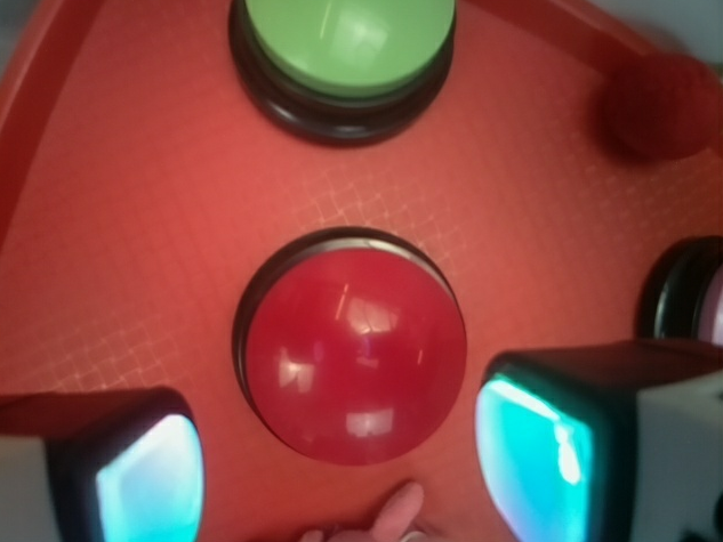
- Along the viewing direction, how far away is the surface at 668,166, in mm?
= 173
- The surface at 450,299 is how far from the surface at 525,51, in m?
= 0.121
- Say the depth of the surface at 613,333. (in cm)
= 16.8
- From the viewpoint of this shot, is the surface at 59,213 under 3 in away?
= no
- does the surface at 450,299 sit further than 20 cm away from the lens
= no
